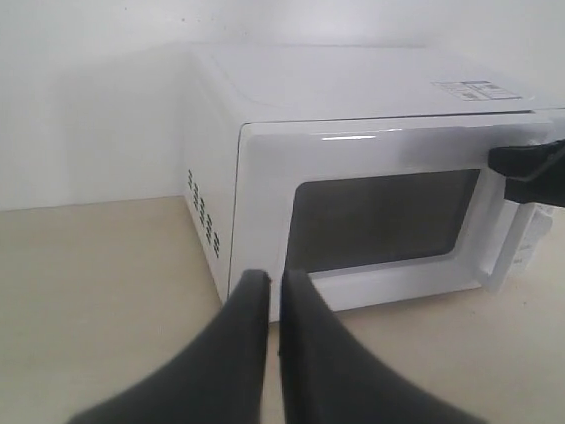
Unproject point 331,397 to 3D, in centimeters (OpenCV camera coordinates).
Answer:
(0.6, 2.4, 6.5)

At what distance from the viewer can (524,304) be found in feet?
2.177

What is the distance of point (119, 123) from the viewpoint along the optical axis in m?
0.702

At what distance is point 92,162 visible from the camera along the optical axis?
72.1cm

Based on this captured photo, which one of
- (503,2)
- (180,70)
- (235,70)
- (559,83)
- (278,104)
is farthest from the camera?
(559,83)

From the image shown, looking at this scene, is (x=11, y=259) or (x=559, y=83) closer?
(x=11, y=259)

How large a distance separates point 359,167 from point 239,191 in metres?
0.121

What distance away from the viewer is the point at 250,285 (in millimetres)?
108

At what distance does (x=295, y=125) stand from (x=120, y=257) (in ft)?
1.119

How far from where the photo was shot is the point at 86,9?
0.611 metres

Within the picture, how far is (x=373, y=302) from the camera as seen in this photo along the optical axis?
62.8cm

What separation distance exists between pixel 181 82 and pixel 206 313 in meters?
0.328

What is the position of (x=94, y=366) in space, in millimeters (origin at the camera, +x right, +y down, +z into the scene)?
(-194, 159, 521)

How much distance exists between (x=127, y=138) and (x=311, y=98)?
31.7cm

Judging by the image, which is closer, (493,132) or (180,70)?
(493,132)

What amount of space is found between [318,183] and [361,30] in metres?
0.368

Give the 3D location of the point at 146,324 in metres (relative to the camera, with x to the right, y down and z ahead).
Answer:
(-0.156, 0.129, 0.574)

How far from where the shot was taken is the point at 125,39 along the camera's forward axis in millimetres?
645

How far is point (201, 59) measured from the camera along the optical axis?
62.5 cm

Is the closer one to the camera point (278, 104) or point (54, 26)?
point (278, 104)

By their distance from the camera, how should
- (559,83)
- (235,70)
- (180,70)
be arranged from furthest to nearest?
(559,83) → (180,70) → (235,70)

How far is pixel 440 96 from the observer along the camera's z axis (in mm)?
581

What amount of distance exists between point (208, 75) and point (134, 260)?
0.268m
